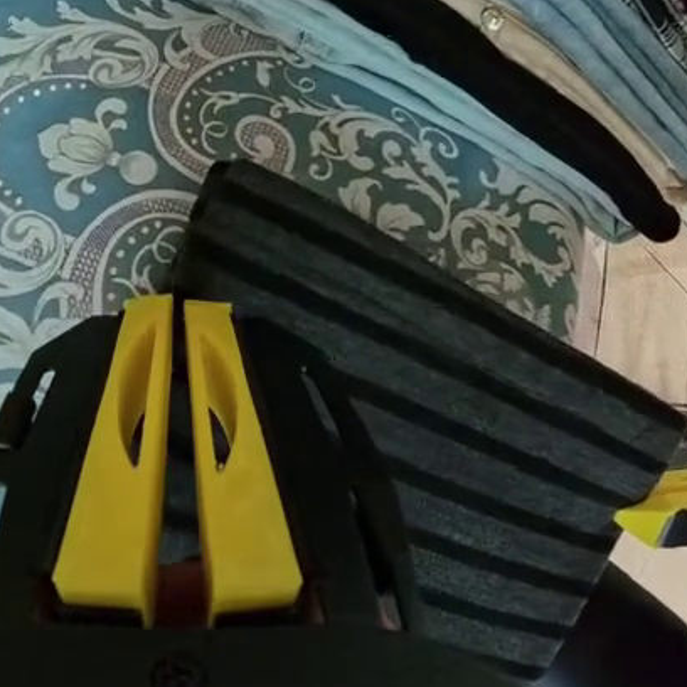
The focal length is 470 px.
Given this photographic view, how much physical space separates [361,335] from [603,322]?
0.23 m

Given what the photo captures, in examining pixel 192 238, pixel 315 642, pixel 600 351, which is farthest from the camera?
pixel 600 351

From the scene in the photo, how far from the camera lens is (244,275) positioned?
0.21 metres

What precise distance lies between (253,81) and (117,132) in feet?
0.28

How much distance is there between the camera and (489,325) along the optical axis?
0.27 m

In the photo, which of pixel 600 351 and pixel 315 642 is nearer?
pixel 315 642

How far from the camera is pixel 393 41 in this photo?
0.782 ft

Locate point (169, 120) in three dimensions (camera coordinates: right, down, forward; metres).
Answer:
(-0.086, -0.119, 0.221)

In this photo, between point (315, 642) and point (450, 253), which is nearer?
point (315, 642)

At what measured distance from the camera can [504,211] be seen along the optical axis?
314 millimetres

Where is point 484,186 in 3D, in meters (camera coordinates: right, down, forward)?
(0.097, -0.100, 0.308)

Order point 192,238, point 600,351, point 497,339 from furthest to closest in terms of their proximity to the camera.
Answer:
point 600,351 > point 497,339 > point 192,238

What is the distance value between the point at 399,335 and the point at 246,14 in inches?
7.87

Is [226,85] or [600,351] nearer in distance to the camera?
[226,85]

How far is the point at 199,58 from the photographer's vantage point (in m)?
0.23

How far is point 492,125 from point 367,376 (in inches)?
7.15

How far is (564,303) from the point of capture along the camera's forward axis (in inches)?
13.01

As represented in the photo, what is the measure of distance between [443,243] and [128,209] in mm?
183

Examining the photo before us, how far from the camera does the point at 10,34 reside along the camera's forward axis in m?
0.18

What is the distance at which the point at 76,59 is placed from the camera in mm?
200

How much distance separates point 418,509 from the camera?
244 mm

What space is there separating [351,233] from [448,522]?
0.16 meters

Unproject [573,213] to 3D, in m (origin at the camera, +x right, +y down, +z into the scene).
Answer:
(0.180, -0.093, 0.345)
